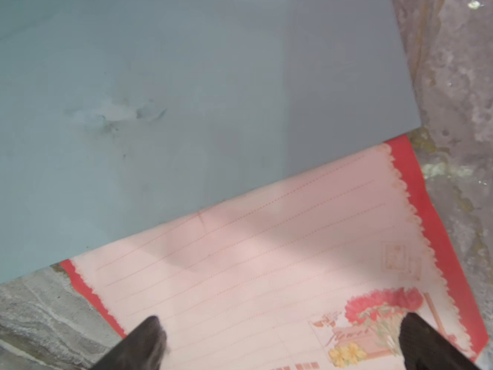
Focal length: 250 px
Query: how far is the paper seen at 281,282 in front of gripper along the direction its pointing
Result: Projected onto the approach axis, the distance from the fingertips to the paper seen at 281,282 comes to 2.0 centimetres.
